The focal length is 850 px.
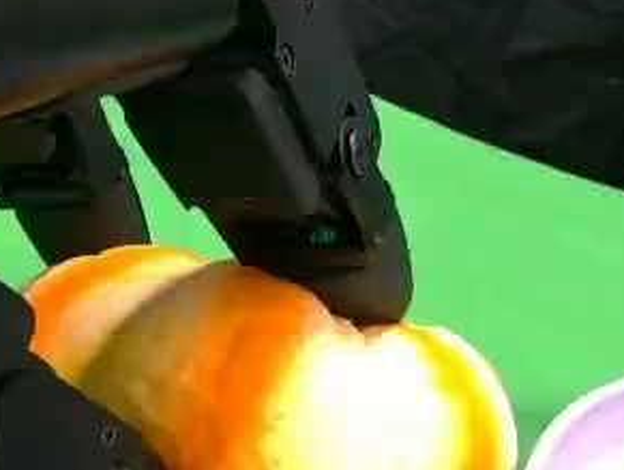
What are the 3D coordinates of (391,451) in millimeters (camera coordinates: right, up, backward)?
(13, -35, -134)

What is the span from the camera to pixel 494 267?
1.007ft

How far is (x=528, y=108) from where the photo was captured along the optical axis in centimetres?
78.6

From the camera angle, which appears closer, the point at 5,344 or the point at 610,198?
the point at 5,344

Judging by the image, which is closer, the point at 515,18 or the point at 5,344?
the point at 5,344

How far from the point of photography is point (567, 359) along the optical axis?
0.260m

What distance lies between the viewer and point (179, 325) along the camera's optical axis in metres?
0.130

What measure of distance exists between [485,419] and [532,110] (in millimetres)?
670

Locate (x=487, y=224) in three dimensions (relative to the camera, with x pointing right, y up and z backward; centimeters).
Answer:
(7.0, 0.4, -34.3)

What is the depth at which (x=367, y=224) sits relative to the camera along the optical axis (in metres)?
0.131

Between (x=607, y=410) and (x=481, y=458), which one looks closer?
(x=481, y=458)

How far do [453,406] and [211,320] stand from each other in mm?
47

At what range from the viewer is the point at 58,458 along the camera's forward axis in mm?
98

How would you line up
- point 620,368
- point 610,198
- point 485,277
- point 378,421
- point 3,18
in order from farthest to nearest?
point 610,198 → point 485,277 → point 620,368 → point 378,421 → point 3,18

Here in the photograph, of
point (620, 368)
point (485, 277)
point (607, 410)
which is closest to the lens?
point (607, 410)

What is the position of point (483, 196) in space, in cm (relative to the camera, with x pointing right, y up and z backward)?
(7.4, 1.7, -37.5)

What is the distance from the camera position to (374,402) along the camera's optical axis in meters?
0.134

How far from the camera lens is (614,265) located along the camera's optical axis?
33.8 cm

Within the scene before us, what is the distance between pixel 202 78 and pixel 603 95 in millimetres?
707

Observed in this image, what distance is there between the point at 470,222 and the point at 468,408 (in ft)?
0.645

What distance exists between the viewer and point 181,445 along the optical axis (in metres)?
0.123

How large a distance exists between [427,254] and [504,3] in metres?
0.526
